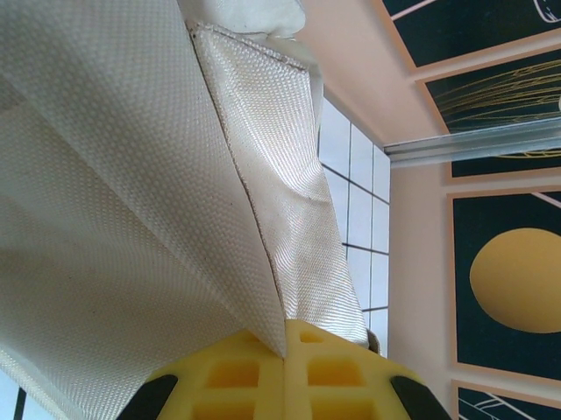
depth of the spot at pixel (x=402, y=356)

671 millimeters

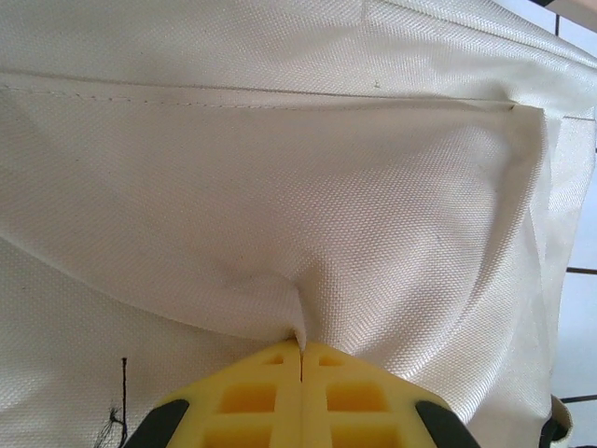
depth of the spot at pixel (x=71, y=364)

88 millimeters

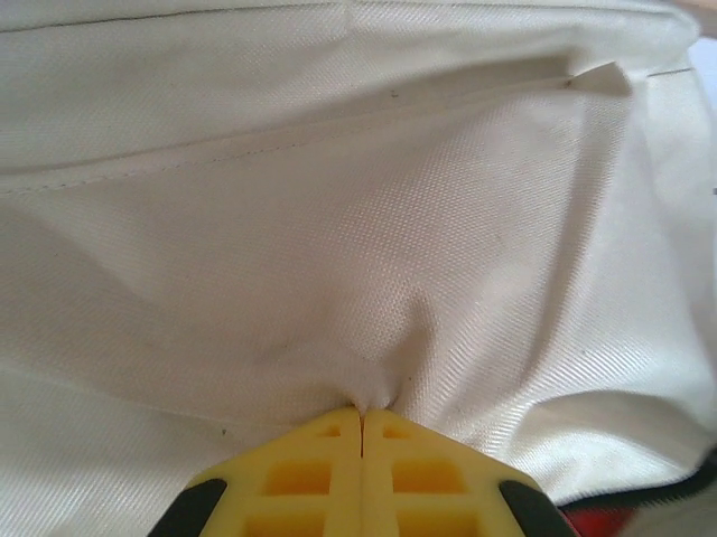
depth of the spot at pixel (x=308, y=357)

97 millimeters

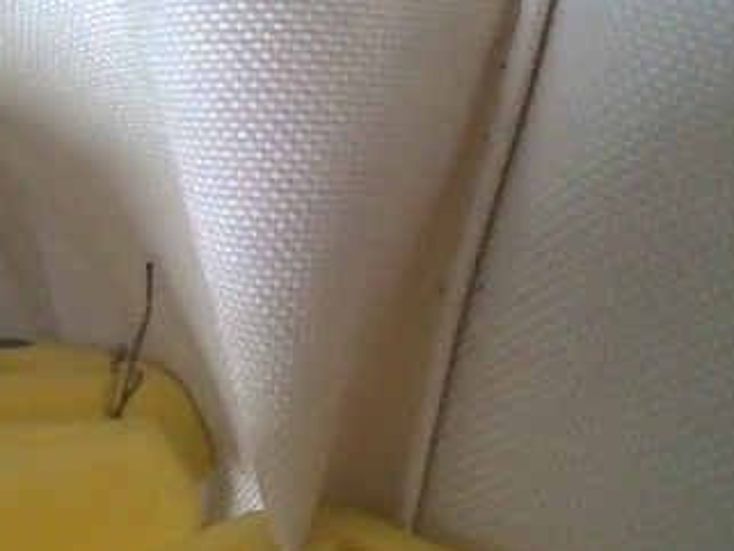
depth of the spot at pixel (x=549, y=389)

76 millimeters

